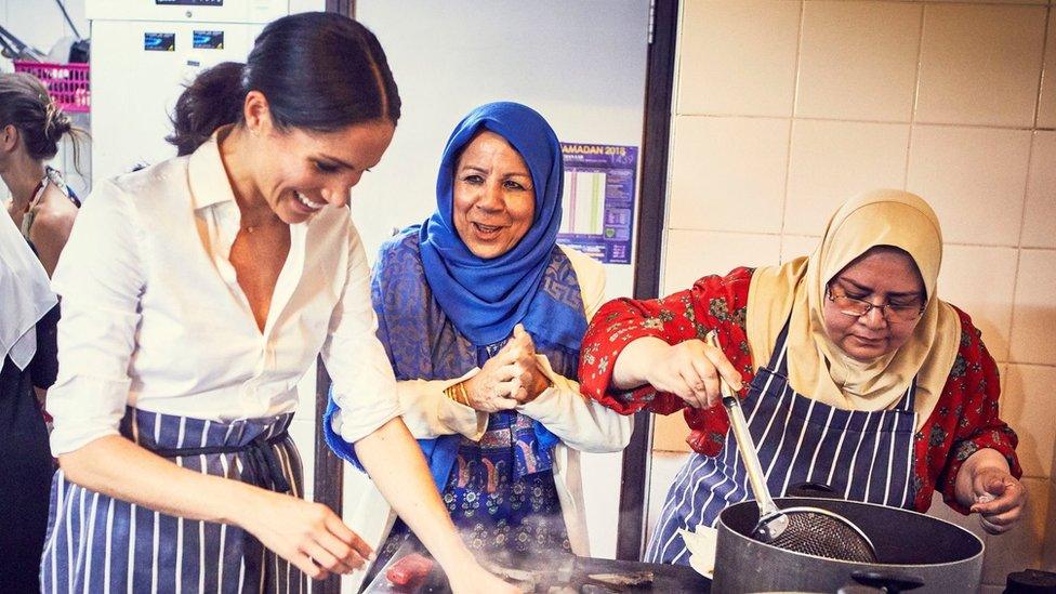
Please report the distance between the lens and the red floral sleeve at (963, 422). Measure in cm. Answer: 186 centimetres.
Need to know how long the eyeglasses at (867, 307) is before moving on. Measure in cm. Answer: 14 centimetres.
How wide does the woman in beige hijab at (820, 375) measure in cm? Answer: 42 centimetres.
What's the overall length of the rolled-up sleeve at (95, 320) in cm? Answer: 31 centimetres.
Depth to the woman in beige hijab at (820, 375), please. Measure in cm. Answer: 184 centimetres.
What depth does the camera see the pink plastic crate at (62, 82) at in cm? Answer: 305 centimetres.
